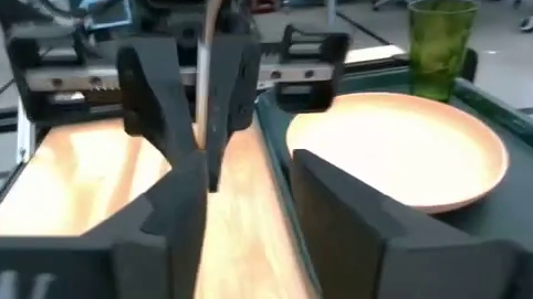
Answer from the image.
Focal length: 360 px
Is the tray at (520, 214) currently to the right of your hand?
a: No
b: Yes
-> b
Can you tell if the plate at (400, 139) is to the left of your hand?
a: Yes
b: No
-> b
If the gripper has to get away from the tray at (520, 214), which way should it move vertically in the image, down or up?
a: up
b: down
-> a
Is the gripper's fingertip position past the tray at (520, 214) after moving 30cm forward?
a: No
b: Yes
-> b
